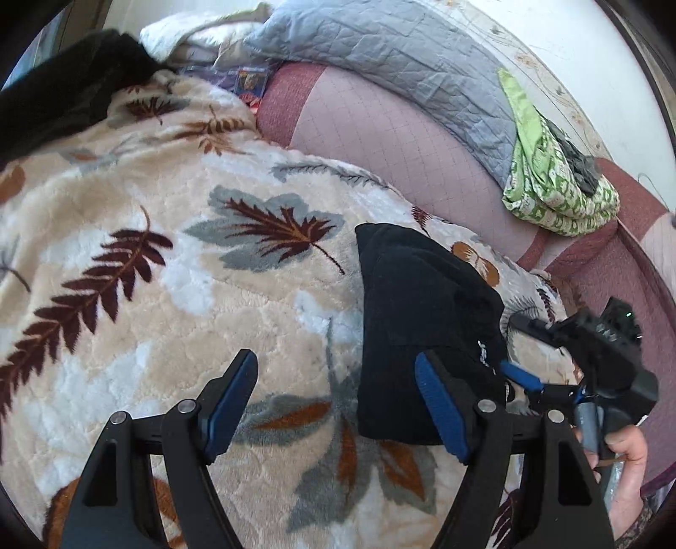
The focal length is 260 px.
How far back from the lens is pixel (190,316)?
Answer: That's 15.0 cm.
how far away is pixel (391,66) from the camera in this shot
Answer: Looks like 33.5 cm.
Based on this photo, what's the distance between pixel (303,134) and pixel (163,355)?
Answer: Approximately 43.3 cm.
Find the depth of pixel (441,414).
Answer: About 7.9 cm.
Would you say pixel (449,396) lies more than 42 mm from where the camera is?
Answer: Yes.
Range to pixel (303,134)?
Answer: Somewhere near 42.0 cm.
